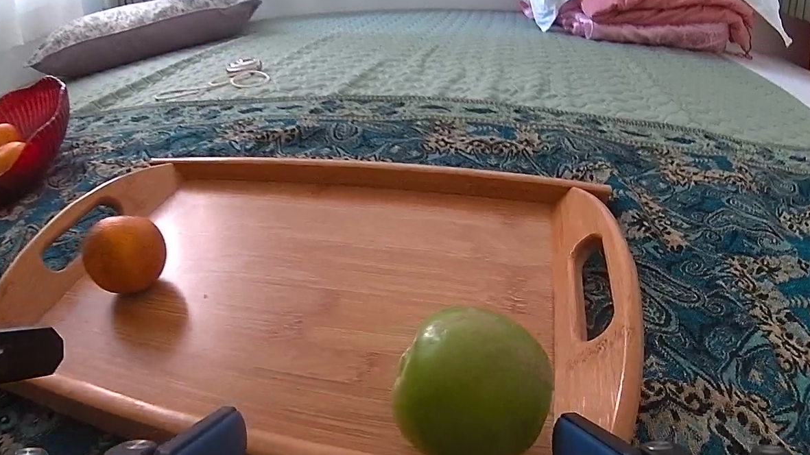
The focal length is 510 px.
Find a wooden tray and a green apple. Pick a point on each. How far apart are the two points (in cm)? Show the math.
Wooden tray: pixel (305, 272), depth: about 29.1 cm
Green apple: pixel (473, 384), depth: about 15.9 cm
Difference across the image: about 8.7 cm
Depth difference = 29.1 - 15.9 = 13.2 cm
Straight-line distance = sqrt(difference across the image^2 + depth difference^2) = sqrt(8.7^2 + 13.2^2) = 15.8 cm
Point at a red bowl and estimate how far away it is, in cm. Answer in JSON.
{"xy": [38, 108], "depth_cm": 51.5}
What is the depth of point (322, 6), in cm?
150.0
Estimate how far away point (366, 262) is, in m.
0.298
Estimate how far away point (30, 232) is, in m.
0.353
